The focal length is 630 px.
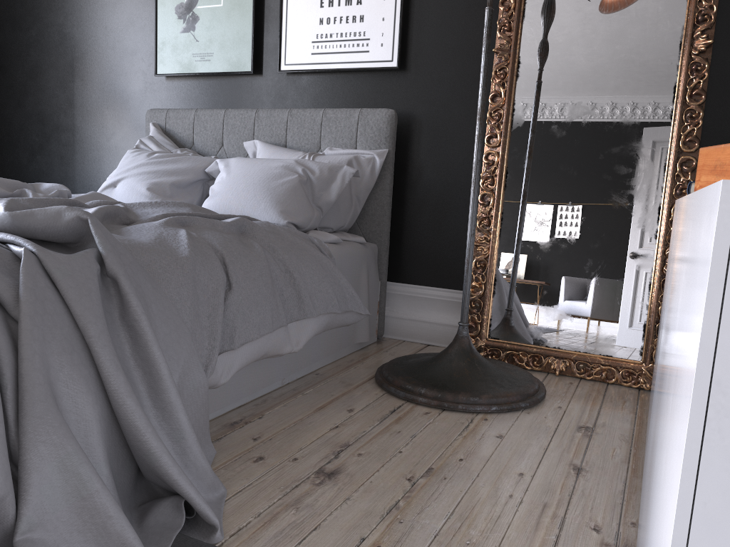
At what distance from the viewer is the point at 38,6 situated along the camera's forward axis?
15.3 feet

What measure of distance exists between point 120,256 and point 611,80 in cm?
240

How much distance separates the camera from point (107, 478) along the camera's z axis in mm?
1432

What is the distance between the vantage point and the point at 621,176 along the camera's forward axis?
2987 millimetres

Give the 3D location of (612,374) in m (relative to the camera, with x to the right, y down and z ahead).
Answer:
(1.18, 0.42, 3.01)

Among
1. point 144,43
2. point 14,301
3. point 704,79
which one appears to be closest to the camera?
point 14,301

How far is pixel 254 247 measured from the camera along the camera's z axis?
2.46 metres

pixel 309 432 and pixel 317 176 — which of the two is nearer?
pixel 309 432

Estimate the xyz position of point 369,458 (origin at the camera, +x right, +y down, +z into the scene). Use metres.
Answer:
(0.02, 0.56, 2.05)

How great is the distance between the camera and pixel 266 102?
3924 mm

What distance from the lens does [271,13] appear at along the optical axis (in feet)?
12.6

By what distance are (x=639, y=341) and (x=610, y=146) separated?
0.93 m

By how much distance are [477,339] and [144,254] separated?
1865mm

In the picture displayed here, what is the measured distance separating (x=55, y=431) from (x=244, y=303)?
3.10 ft

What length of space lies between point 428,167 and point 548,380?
4.37ft

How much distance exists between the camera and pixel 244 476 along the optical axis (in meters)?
1.87

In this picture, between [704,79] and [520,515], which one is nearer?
[520,515]

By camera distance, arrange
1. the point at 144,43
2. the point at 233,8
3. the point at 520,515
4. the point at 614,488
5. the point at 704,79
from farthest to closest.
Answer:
the point at 144,43, the point at 233,8, the point at 704,79, the point at 614,488, the point at 520,515

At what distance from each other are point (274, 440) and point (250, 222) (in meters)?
0.95

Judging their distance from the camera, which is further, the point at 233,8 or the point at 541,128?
the point at 233,8

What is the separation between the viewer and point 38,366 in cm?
135

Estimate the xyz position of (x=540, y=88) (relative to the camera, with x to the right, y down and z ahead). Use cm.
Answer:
(87, -98, 313)

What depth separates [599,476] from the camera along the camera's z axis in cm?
201
